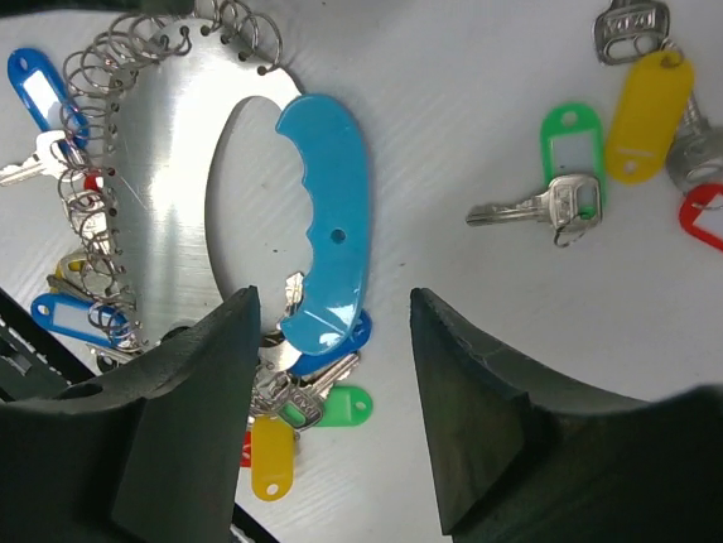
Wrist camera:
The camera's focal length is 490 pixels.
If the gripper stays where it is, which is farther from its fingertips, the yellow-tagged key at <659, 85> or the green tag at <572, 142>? yellow-tagged key
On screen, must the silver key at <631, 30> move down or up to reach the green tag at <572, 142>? down
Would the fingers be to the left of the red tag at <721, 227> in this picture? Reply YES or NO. YES
